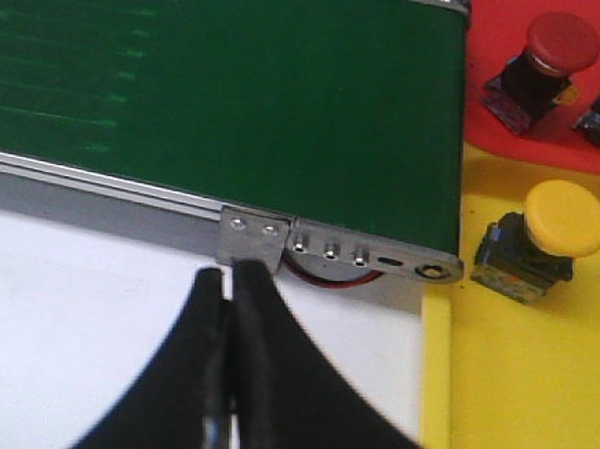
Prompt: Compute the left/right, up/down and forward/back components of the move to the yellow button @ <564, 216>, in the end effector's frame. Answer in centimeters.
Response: In the tool frame, the offset from the fingertips to the yellow button @ <564, 216> is 15.1 cm to the right, 7.5 cm down and 18.2 cm forward.

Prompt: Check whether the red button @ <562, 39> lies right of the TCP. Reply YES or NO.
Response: YES

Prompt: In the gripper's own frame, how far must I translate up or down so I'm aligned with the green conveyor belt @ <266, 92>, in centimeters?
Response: For the arm to point straight at the green conveyor belt @ <266, 92>, its up/down shift in the gripper's own frame is 3.2 cm down.

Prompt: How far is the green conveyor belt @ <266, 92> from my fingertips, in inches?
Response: About 9.3 in from the green conveyor belt @ <266, 92>.

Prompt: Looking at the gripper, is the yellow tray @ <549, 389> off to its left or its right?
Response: Right, that's it.

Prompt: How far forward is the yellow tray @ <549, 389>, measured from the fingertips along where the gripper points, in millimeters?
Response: It's 182 mm.

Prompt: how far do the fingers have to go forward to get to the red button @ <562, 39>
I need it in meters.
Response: I'd say 0.261 m.

